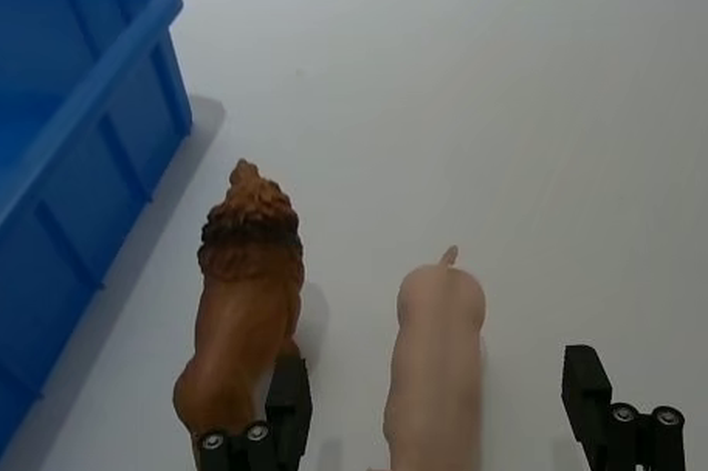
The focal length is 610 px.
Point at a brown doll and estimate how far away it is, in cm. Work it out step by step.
Location: (251, 251)
Edges: (199, 307), (295, 325)
Apparent size = sqrt((295 - 199)^2 + (325 - 307)^2) = 98 px
True size ≈ 3.2 cm
Depth = focal length * true size / apparent size = 610 * 3.2 / 98 = 19.9 cm
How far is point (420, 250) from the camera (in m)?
0.270
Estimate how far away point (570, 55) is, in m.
0.369
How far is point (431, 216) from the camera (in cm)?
28.4
